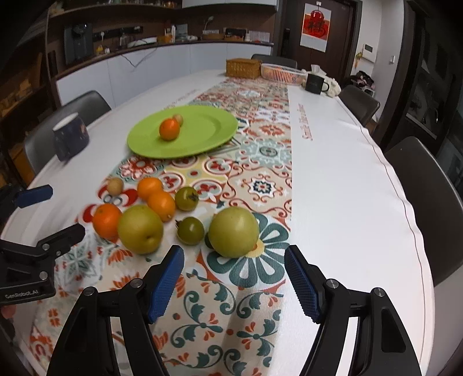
Would it be false to say the orange seen at x=161, y=202 is to the right of the big green round fruit seen at x=233, y=229 from the camera's view? yes
Approaching the big green round fruit seen at x=233, y=229 to sweep it over to the orange seen at x=161, y=202: come at it from the right or left, in camera terms? right
